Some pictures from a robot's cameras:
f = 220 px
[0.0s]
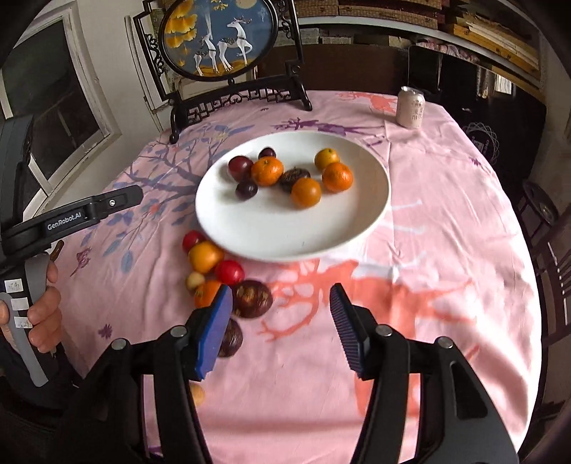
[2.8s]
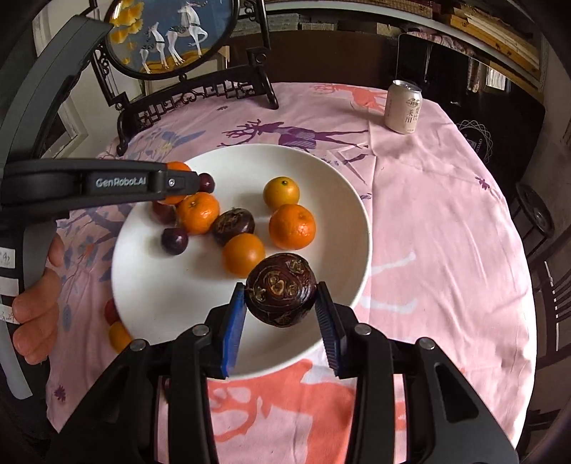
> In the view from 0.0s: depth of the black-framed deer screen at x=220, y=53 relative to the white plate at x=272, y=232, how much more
approximately 0.146 m
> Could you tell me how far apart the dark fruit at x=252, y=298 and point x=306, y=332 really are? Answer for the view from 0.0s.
approximately 0.060 m
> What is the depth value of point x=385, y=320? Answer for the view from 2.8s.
approximately 0.159 m
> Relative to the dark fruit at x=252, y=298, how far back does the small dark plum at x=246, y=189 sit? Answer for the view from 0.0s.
approximately 0.086 m
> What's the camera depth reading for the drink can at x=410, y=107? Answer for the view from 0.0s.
approximately 0.355 m
